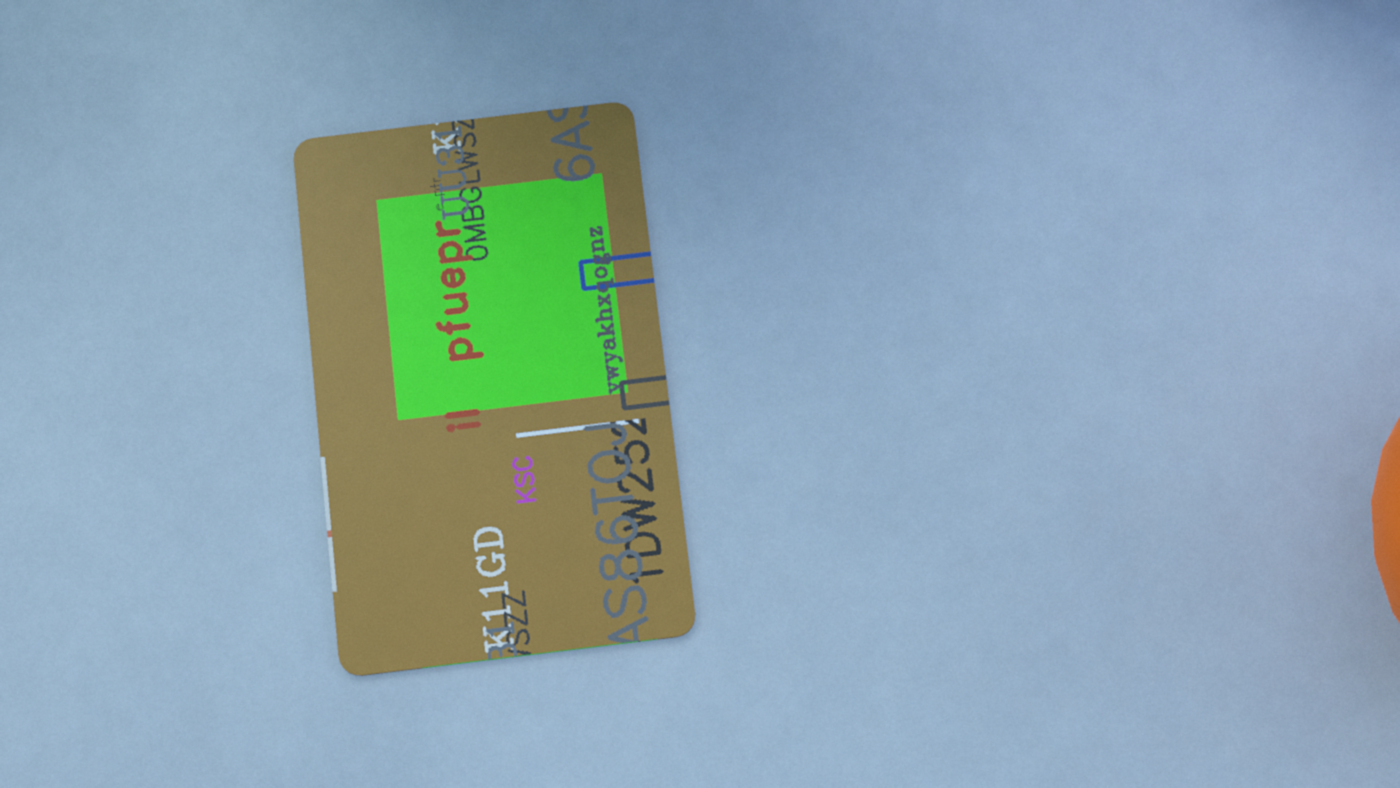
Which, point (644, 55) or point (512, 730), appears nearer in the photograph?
point (512, 730)

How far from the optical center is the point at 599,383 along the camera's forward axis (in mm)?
440

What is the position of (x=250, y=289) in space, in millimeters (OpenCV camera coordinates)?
(-70, -16, 445)

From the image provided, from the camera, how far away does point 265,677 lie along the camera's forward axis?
0.430 m

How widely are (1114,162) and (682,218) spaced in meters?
0.068

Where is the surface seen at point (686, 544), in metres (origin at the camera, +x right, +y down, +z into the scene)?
(-0.002, 0.023, 0.433)

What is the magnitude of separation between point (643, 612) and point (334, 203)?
8.1 centimetres

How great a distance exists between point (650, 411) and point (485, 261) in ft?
0.116

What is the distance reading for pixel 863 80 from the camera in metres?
0.453

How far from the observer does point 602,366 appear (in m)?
0.441

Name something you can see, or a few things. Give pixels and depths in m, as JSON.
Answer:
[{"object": "card", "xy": [490, 390], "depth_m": 0.440}]

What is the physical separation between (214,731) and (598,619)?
0.196 ft

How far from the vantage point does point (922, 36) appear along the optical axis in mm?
455

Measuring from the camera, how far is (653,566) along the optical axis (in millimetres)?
432

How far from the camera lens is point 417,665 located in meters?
0.429

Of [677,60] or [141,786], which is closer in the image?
[141,786]

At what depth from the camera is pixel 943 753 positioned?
1.396 ft
